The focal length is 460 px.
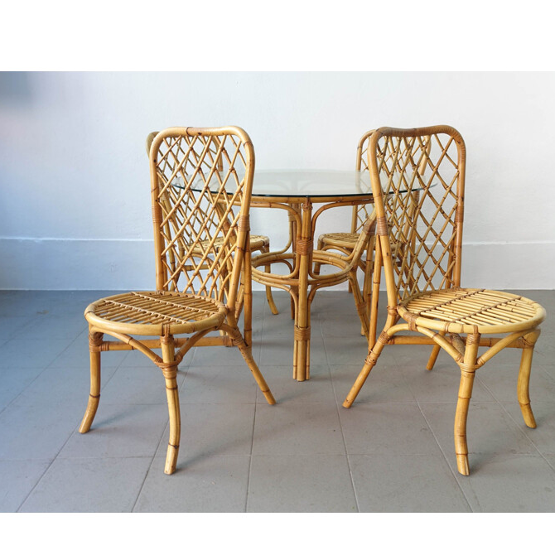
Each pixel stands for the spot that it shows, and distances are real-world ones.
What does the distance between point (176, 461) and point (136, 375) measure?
0.64 m

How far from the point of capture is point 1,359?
213 cm

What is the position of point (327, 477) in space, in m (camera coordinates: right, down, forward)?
(0.15, 0.61, 1.38)

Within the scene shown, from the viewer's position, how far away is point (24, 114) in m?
2.84

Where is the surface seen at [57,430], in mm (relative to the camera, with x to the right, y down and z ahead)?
(-766, 533, 1618)

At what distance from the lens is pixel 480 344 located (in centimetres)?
148

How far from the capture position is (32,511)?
1.27 metres

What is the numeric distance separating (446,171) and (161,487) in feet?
7.97

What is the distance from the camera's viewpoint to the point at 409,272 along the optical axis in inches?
67.3

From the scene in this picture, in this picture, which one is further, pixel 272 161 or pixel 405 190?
pixel 272 161

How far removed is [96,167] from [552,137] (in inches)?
112

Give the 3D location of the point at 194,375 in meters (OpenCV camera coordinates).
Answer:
(-0.36, 0.43, 2.01)

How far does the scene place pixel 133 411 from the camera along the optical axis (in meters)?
1.74

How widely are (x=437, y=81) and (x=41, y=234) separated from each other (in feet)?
8.67

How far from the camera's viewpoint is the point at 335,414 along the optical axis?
1.70 m

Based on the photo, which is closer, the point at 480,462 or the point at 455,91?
the point at 480,462

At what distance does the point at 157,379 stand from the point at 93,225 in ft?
4.79

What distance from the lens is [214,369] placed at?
207 centimetres

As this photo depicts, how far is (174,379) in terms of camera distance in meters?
1.37

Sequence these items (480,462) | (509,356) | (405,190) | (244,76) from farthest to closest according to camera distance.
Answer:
(244,76) > (509,356) > (405,190) > (480,462)

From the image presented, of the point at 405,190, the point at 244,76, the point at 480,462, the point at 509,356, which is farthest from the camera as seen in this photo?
the point at 244,76

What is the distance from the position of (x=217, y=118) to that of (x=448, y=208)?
1.56 m

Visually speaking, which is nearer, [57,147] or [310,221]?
[310,221]
